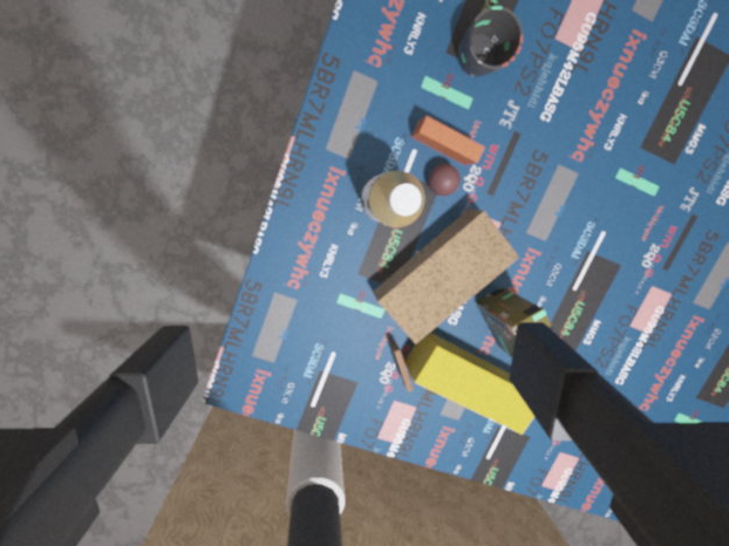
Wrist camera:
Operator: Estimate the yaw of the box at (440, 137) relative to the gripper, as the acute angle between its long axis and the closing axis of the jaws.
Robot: 25°
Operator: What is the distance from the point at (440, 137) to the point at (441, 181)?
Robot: 5 cm
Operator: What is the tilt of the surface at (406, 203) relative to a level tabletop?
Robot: 0°
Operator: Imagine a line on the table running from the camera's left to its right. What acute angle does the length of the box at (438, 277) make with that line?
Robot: 41°
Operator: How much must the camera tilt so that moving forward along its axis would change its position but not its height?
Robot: 77°
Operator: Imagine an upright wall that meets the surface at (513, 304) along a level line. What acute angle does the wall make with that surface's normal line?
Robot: 90°
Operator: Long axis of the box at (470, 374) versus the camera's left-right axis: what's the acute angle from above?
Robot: 29°
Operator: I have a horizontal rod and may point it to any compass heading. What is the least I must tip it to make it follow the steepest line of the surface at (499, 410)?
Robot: 0°
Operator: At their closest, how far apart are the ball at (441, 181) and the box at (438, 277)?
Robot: 4 cm
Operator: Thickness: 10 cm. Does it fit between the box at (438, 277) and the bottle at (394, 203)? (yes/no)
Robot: no
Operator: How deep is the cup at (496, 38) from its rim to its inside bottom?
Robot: 5 cm
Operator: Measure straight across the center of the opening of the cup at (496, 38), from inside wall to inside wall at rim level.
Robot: 6 cm
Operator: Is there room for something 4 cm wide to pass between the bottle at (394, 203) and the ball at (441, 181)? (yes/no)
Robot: no
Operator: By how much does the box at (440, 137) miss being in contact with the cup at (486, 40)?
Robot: 7 cm
